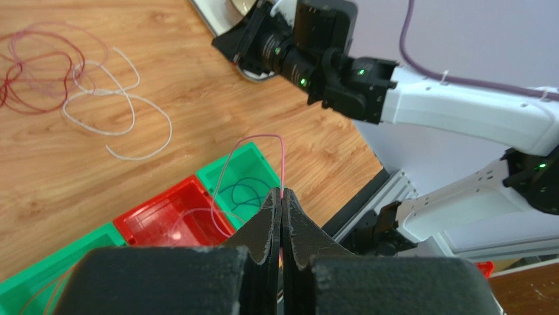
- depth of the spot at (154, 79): 53 centimeters
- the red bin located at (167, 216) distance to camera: 44 centimeters
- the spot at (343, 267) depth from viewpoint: 3 centimeters
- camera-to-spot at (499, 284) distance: 199 centimeters
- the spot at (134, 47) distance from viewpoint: 53 centimeters
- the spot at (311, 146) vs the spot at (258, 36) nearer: the spot at (258, 36)
